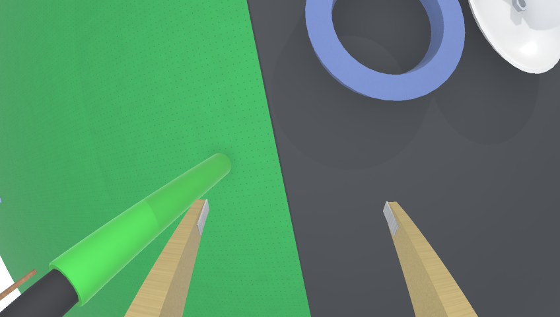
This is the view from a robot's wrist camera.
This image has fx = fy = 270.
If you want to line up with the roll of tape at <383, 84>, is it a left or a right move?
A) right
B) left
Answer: A
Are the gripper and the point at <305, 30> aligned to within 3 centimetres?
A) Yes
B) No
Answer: B
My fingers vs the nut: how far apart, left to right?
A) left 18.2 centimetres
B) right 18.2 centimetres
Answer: B
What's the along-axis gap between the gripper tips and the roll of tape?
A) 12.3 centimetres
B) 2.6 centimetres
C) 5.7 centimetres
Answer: C
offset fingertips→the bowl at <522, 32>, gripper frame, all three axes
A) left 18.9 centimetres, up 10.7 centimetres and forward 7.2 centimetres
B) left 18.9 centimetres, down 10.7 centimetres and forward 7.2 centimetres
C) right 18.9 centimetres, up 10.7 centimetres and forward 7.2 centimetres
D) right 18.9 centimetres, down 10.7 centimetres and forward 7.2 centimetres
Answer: C
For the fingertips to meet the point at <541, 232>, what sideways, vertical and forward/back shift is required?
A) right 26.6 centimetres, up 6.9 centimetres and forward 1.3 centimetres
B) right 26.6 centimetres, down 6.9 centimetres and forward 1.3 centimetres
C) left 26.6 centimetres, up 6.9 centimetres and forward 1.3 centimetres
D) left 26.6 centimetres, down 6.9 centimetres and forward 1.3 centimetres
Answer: B
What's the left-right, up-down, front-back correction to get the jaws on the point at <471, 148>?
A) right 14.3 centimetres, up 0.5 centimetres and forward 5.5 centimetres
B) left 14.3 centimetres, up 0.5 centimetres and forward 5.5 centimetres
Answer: A
